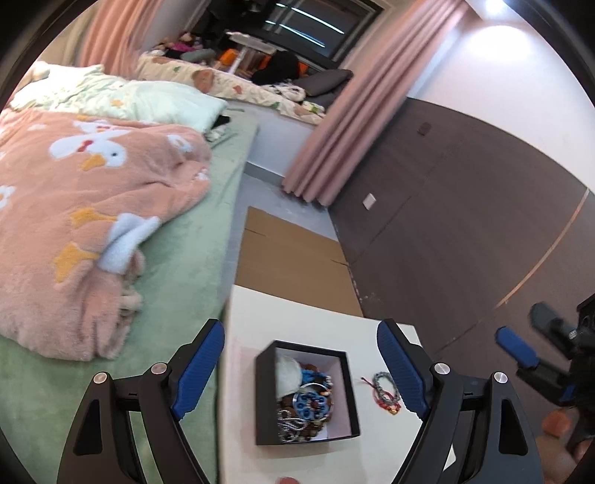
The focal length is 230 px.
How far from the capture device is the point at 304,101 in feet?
4.578

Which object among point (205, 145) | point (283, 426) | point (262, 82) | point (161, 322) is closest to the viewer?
point (283, 426)

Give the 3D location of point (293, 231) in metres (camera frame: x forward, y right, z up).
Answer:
(1.396, -0.034, 0.170)

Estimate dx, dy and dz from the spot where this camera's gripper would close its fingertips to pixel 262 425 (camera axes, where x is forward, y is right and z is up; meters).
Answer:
(0.057, -0.037, -0.136)

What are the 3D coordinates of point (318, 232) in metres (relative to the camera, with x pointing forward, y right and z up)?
(1.544, 0.128, 0.178)

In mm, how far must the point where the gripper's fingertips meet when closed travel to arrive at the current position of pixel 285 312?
223

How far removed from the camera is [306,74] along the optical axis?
1.736m

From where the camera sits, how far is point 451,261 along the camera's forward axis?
78.0 cm

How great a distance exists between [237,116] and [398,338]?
1.342m

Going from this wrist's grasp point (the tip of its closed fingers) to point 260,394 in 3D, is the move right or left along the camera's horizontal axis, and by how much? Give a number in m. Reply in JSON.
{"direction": "left", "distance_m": 0.043}

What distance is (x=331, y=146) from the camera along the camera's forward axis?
1.410 metres

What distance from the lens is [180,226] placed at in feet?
1.172

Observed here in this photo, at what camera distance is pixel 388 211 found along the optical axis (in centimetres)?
121.2

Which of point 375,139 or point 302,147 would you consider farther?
point 302,147

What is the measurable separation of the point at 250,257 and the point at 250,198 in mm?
540

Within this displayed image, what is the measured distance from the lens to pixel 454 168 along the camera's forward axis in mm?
847

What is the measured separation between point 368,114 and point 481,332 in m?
1.394

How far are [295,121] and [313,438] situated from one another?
166.7cm

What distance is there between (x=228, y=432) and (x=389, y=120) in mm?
1874

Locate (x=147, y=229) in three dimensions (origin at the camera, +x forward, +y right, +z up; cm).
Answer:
(25.5, -20.1, 3.8)

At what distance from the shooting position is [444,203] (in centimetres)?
87.4

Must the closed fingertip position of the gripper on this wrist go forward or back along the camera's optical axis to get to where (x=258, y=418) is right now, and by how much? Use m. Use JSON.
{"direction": "forward", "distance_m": 0.072}

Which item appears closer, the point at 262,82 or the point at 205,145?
the point at 205,145

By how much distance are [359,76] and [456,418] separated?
161.9 centimetres

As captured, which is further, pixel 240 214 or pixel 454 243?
pixel 240 214

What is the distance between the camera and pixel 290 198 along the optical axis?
1701 millimetres

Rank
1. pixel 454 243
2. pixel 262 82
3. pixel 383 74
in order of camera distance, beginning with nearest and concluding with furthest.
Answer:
pixel 454 243, pixel 383 74, pixel 262 82
